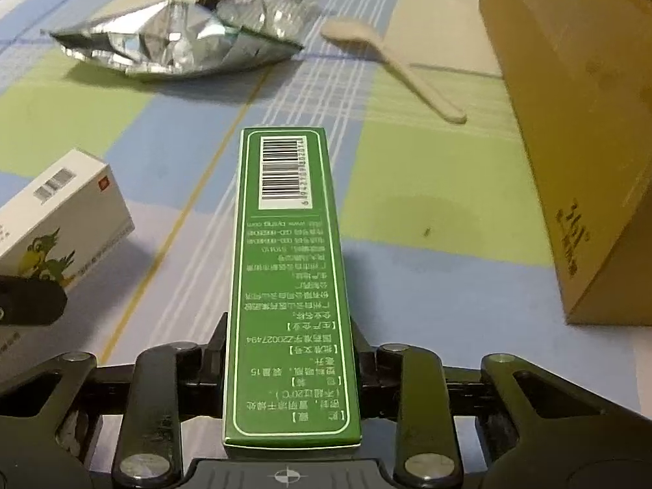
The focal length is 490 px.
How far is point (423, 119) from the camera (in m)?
0.29
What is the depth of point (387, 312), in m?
0.20
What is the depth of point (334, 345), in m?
0.10
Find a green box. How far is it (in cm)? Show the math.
Position in the image: (288, 280)
Endpoints: (232, 287), (345, 287)
Size in pixels = 345 - 232 = 113 px
True size ≈ 2.6 cm
Distance from the camera = focal length · true size / size in pixels = 490 · 2.6 / 113 = 11.3 cm
